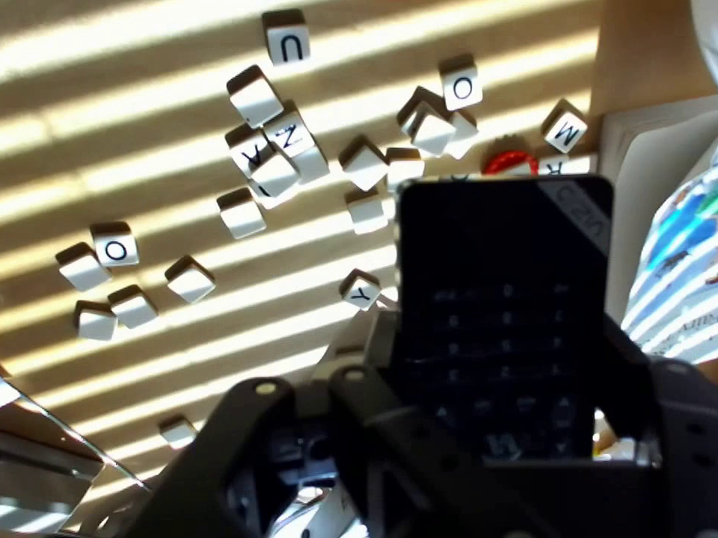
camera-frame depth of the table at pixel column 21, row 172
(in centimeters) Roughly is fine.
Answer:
Approximately 27 cm
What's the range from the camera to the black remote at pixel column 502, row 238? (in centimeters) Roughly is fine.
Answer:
Approximately 14 cm
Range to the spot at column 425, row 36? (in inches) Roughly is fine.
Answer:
Approximately 11 in
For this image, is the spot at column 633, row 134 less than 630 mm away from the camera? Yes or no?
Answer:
Yes
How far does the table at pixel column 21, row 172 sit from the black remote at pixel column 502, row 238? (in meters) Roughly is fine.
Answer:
Approximately 0.24 m
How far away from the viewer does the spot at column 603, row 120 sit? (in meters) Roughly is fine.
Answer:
Approximately 0.31 m
